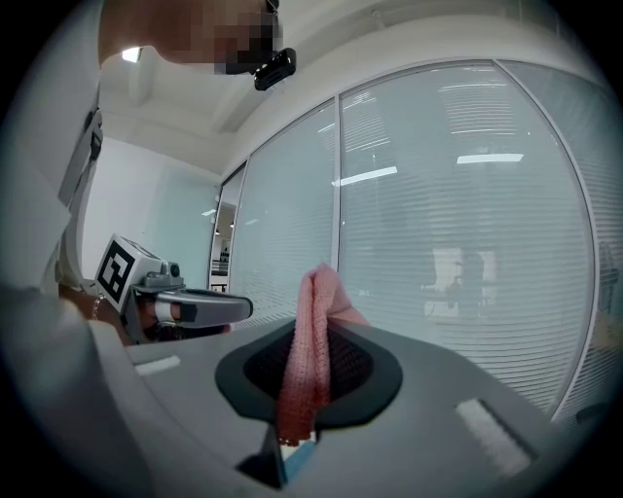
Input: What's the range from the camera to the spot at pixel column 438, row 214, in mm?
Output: 405 millimeters, roughly.
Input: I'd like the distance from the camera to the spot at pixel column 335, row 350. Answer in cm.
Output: 7.9 centimeters.
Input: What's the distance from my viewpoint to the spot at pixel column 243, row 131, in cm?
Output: Roughly 184.1 centimeters.
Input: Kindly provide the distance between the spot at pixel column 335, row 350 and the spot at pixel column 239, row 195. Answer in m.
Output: I get 1.628 meters.
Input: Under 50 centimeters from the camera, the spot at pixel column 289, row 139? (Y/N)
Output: N
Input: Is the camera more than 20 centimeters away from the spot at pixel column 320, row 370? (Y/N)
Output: N
